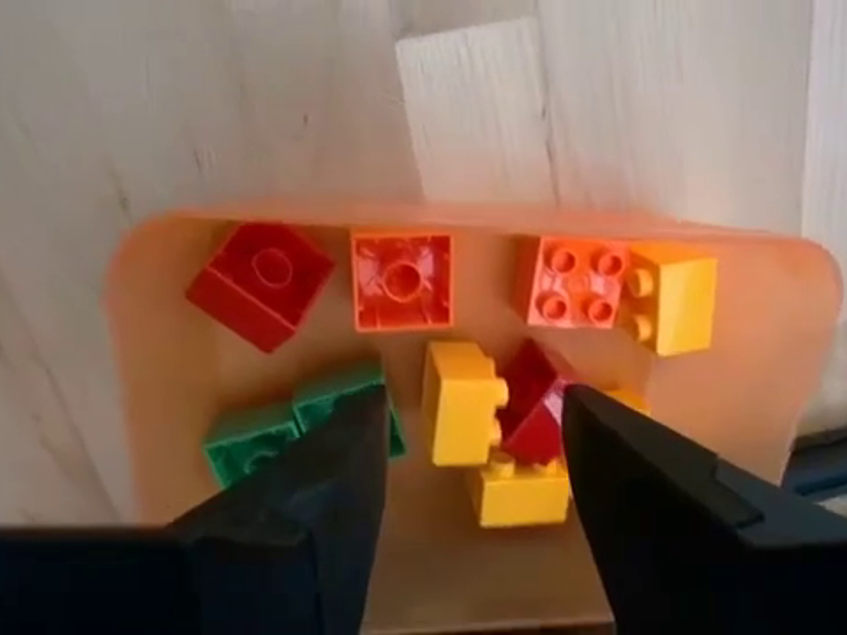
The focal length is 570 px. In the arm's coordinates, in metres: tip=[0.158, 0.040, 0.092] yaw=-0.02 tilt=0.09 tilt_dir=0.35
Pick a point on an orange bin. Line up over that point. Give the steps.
Orange bin: pixel (763, 381)
Spot straight below the gripper: (439, 299)
Offset right in the image ≈ 0.098 m
Offset up in the image ≈ -0.021 m
Image right, in the arm's axes = (cos(yaw), sin(yaw)) = (cos(-0.02), sin(-0.02)) = (1.000, -0.020)
Image up, in the arm's axes = (-sin(yaw), cos(yaw)) = (0.020, 1.000)
Move = offset right × image right + offset up × image up = 0.098 × (1.000, -0.020) + (-0.021) × (0.020, 1.000) = (0.098, -0.023) m
New position = tip + move = (0.158, 0.040) + (0.098, -0.023) = (0.256, 0.017) m
Length of the move = √(0.098² + (-0.023)²) = 0.101 m
Already lined up (within 0.02 m)? 0.101 ≥ 0.02, so no
